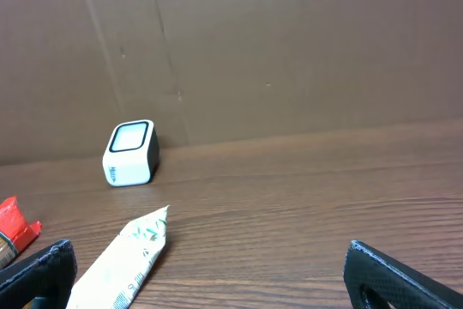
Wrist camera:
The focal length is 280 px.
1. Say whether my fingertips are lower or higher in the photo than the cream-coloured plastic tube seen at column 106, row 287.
higher
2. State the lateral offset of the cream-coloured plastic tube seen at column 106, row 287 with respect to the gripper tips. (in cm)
10.4 cm to the left
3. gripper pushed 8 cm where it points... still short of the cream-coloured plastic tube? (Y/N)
Y
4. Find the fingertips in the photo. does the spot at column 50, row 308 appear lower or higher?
lower
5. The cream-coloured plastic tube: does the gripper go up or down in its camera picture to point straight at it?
down
